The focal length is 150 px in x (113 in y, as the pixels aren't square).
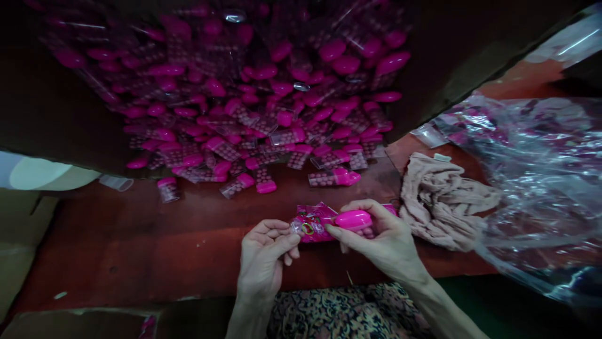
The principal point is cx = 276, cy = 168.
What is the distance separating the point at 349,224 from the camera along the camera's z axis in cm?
17.6

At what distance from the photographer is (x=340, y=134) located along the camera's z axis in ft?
0.94

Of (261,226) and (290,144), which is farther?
(290,144)

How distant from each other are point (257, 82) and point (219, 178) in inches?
10.39

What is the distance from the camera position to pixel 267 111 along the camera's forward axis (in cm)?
28.6

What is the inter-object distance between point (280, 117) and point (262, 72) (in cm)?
11.0

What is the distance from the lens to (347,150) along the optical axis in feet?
0.99

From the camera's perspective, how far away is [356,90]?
268 millimetres

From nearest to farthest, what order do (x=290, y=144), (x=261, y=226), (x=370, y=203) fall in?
(x=370, y=203)
(x=261, y=226)
(x=290, y=144)

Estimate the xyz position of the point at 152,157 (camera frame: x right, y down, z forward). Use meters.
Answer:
(-0.274, -0.032, 0.328)

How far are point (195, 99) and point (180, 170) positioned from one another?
191 mm

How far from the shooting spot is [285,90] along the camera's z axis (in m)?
0.27

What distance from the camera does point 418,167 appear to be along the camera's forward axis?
0.28 meters

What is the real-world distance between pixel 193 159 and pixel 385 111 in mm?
381

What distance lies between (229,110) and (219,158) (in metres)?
0.12

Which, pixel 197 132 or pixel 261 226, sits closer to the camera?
pixel 261 226

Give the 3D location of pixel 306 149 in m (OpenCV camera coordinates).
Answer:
(0.062, -0.051, 0.301)

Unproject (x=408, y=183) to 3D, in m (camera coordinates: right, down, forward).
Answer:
(0.238, 0.036, 0.265)

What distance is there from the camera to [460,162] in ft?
0.93

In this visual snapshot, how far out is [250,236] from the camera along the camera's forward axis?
21.2 centimetres

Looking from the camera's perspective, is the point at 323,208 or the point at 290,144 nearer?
the point at 323,208

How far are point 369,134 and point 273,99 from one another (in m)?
0.21

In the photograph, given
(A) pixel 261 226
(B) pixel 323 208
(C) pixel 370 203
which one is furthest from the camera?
(B) pixel 323 208
